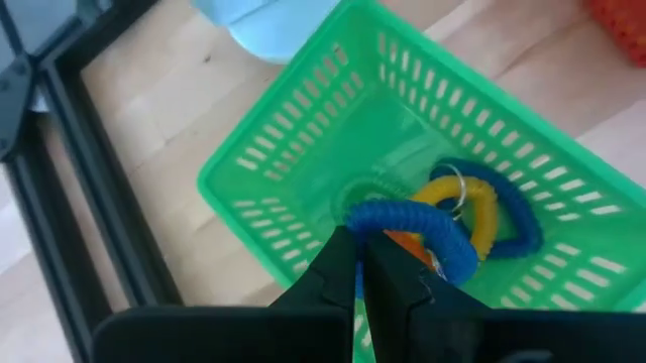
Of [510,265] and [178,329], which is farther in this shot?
[510,265]

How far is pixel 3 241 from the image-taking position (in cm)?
25.7

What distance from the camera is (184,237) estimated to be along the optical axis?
0.219m

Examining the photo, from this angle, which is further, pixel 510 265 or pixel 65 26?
pixel 65 26

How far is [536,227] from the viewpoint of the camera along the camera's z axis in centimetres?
15.3

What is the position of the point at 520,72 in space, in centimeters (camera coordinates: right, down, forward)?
(10.3, -6.0, 17.1)

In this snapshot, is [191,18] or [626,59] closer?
[626,59]

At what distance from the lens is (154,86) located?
236 millimetres

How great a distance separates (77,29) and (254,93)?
14.9 cm

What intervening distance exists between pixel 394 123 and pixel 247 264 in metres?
0.123

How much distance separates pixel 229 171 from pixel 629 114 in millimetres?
196

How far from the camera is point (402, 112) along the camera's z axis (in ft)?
0.603

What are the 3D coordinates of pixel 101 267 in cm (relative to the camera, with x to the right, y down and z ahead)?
(-16.3, 6.0, 23.5)

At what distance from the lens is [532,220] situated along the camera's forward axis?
0.504ft

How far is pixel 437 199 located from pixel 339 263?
9.2 centimetres

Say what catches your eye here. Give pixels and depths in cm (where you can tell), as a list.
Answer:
- blue coil band (414, 227)
- green basket (294, 151): 18.3 cm

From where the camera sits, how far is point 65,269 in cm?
22.3

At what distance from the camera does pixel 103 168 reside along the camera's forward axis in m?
0.226
